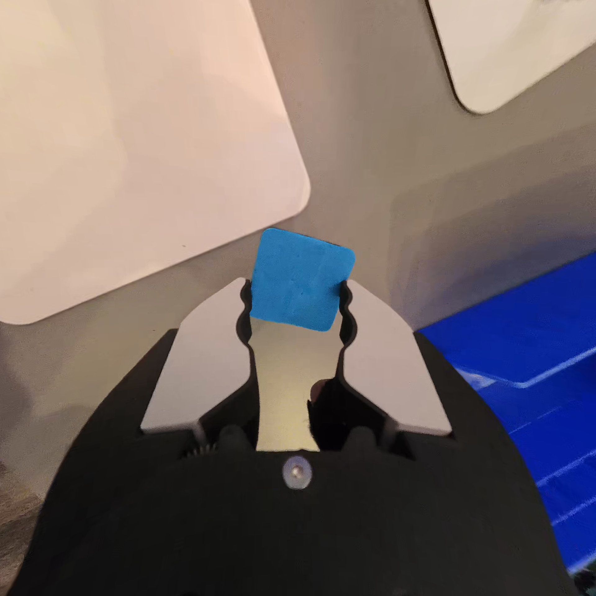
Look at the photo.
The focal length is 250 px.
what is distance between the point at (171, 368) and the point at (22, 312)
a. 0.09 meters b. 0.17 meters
b
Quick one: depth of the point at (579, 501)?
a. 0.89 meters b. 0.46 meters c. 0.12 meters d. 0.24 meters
d
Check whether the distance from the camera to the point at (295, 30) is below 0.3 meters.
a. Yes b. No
a
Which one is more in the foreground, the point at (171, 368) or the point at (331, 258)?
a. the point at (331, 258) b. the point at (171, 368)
b
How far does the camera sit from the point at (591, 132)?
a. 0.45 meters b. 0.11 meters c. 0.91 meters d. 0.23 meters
d
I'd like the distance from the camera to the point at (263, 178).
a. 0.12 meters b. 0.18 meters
b
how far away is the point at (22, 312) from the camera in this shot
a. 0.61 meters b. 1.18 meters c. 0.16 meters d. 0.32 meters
c
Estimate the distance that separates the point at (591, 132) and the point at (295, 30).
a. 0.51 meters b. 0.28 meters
b
